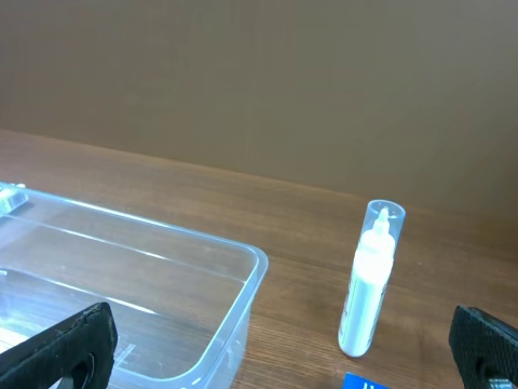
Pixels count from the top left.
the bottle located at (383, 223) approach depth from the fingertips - 16.4 centimeters
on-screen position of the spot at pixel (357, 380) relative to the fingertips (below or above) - below
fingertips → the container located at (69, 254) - 38.7 centimeters
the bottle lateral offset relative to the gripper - 6.9 centimeters right
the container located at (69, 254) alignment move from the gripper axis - 25.1 centimeters left; 15.3 centimeters down
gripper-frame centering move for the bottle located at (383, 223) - 6.9 centimeters right; 6.1 centimeters down
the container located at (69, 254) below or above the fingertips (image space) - above
